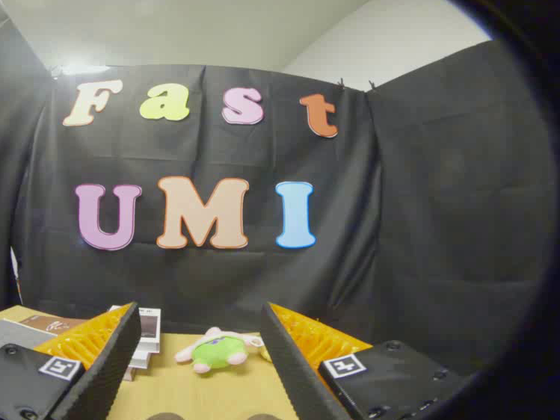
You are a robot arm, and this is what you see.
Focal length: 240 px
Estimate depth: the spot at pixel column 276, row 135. It's roughly 1.104 meters from the lens.
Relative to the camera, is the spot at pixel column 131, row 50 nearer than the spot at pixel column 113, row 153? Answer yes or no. No.
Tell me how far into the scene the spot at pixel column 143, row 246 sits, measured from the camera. The depth is 0.870 meters.
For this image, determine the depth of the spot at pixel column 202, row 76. The depth is 1.047 meters.
